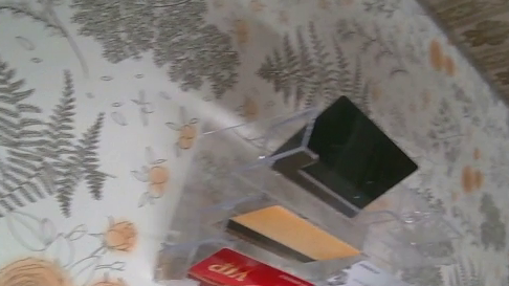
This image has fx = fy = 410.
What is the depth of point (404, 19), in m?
0.466
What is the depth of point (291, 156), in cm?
20.9
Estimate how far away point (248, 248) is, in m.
0.248
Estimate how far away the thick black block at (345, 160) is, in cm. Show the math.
True size ≈ 5.1 cm
Opposite edges: (312, 194), (378, 127)
Size in the image = √((378 − 312)² + (194 − 127)²) = 94 px
Distance from the camera = focal length × true size / size in the image = 410 × 5.1 / 94 = 22.2 cm
